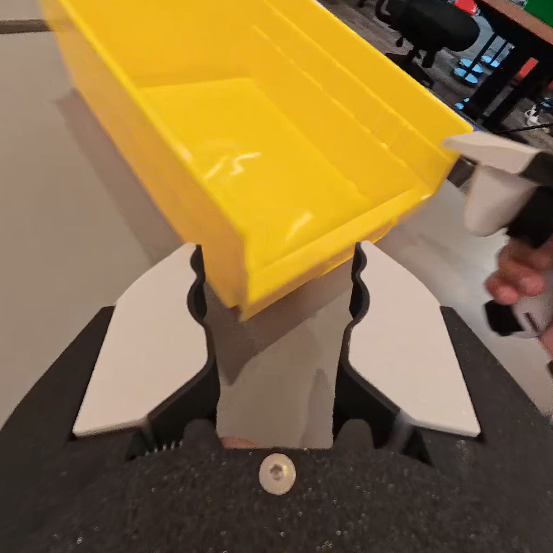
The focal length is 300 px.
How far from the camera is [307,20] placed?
273mm

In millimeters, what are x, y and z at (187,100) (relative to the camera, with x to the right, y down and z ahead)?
(-92, -184, 308)

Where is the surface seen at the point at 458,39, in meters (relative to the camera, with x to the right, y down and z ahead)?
(0.946, -1.232, 1.494)

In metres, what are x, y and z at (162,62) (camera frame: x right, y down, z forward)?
(-0.113, -0.213, 0.292)

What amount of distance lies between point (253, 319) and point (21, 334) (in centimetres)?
13.2

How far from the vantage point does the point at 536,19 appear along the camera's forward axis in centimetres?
92.6

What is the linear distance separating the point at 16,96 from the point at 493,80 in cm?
151.6

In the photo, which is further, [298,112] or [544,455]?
[298,112]

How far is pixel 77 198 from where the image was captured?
22.1 cm

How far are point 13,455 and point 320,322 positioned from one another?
0.602ft

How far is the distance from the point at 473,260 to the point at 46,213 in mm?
373

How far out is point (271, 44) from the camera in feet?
1.01

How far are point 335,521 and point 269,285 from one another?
12.0 centimetres

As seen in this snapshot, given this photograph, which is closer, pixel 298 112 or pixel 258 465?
pixel 258 465

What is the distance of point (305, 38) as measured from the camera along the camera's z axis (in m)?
0.28

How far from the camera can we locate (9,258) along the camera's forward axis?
0.619ft

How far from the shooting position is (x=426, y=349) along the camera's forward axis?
0.249 feet

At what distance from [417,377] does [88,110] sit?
13.00 inches

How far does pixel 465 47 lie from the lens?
1584 mm

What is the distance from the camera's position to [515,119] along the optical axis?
7.549 ft
